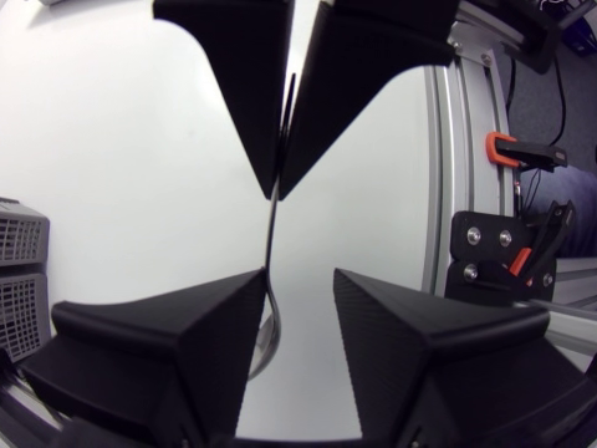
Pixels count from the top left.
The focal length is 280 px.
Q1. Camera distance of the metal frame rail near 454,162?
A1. Close to 207 millimetres.

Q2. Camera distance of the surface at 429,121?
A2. Close to 242 millimetres.

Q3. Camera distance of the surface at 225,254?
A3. Close to 228 millimetres.

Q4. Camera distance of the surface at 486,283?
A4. Close to 180 millimetres.

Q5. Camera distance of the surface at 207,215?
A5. Close to 227 millimetres.

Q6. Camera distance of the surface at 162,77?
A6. Close to 226 millimetres.

